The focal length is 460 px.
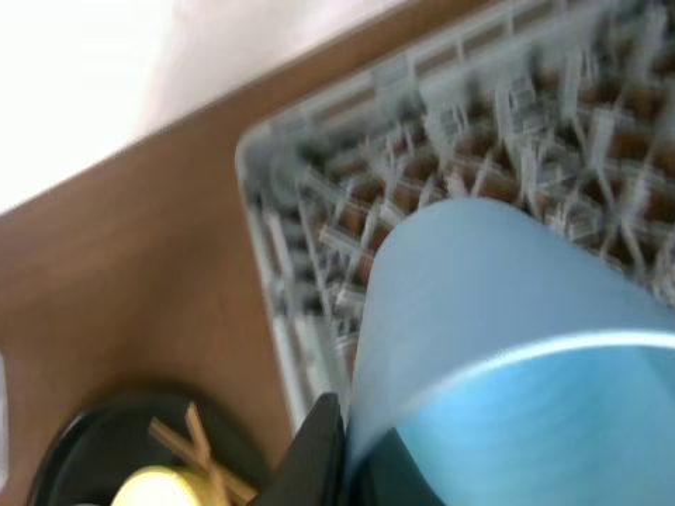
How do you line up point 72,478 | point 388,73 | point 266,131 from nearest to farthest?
point 388,73, point 266,131, point 72,478

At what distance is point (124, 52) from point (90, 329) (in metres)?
0.333

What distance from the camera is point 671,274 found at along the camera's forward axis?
325mm

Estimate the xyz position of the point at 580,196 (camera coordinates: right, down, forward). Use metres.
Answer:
(0.196, -0.046, 0.362)

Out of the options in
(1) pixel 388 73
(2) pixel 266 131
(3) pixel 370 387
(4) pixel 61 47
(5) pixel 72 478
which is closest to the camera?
(3) pixel 370 387

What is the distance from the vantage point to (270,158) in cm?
41.8

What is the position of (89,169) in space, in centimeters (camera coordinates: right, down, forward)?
(-33.9, -11.4, 62.7)

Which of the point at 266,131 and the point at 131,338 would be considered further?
the point at 131,338

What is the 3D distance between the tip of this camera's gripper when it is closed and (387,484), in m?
0.037

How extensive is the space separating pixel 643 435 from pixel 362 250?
13.20 inches

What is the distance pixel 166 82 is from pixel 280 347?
0.343 meters

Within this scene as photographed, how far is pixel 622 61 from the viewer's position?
368 mm

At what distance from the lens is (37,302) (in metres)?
0.623

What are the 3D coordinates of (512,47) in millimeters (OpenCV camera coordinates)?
(141, -165, 360)

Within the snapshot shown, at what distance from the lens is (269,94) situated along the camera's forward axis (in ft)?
1.732

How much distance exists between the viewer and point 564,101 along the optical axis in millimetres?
380

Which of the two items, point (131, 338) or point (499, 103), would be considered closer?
point (499, 103)

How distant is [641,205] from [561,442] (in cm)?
30.5

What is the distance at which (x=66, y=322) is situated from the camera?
1.950ft

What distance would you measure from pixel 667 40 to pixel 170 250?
1.733 feet

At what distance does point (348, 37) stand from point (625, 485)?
493mm

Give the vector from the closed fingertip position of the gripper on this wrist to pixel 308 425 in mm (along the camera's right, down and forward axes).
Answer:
(-7, -5, -18)

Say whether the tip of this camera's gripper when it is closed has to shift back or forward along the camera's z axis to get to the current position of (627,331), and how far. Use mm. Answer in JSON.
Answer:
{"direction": "back", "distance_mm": 30}

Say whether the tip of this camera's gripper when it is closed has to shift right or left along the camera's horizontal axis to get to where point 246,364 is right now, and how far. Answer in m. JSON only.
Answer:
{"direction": "left", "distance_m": 0.096}

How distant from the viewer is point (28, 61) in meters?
0.441

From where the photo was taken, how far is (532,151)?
15.07 inches

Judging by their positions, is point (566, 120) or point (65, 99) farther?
point (65, 99)
